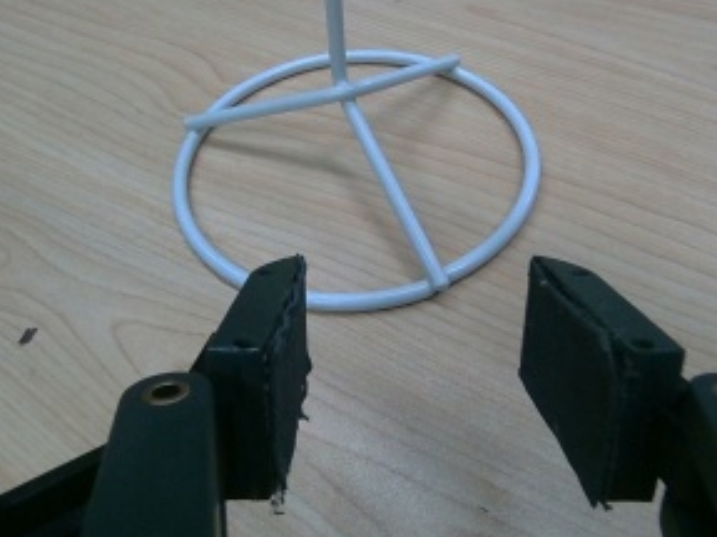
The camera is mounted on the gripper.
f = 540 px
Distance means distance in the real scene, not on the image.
The distance of the spot at x=531, y=162 from the spot at x=481, y=416 is about 4 inches.
From the camera's viewpoint, the farther of the spot at x=421, y=157 and the spot at x=543, y=498 is the spot at x=421, y=157.
Seen from the camera, the spot at x=481, y=416 lies at a depth of 6 inches.
The distance of the spot at x=421, y=157 from the spot at x=543, y=498 is about 5 inches.
The distance between the lens and the spot at x=8, y=364 is 7 inches.
